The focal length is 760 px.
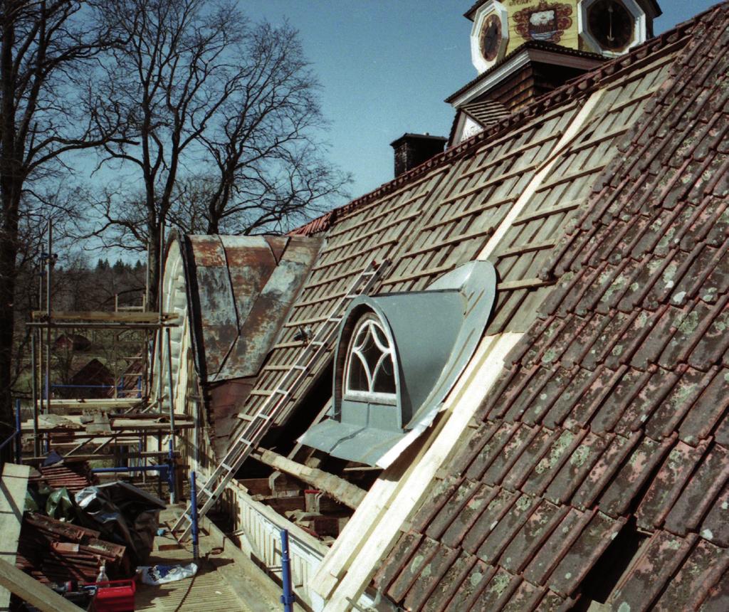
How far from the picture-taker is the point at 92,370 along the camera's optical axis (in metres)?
47.5

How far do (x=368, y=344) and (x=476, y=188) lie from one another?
331 cm

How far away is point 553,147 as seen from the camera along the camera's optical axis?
8672 mm

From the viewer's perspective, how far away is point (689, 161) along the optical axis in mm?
5750

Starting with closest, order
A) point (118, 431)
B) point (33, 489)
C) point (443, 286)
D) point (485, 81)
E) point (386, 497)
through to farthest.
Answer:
point (386, 497) < point (443, 286) < point (33, 489) < point (118, 431) < point (485, 81)

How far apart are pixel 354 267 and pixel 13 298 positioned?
12164 millimetres

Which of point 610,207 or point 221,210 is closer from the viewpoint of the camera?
point 610,207

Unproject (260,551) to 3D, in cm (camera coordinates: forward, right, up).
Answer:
(1080, -148, -351)

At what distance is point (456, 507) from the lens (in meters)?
4.87

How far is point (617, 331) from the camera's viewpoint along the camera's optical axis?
191 inches

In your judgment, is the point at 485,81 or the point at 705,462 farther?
the point at 485,81

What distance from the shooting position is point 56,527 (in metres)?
11.2

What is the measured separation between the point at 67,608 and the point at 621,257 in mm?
4194

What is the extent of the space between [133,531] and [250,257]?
589cm

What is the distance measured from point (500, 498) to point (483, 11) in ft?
111

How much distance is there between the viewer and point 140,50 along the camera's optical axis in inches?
1202

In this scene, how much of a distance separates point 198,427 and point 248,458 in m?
3.30

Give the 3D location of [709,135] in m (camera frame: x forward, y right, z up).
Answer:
(5.83, 2.66, 1.32)

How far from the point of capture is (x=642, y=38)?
3203 centimetres

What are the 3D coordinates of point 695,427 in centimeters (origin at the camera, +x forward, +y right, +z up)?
(379, 166, -61)

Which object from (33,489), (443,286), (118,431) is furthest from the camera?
(118,431)

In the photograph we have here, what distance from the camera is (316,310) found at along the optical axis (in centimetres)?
1311

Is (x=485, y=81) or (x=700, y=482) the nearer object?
(x=700, y=482)
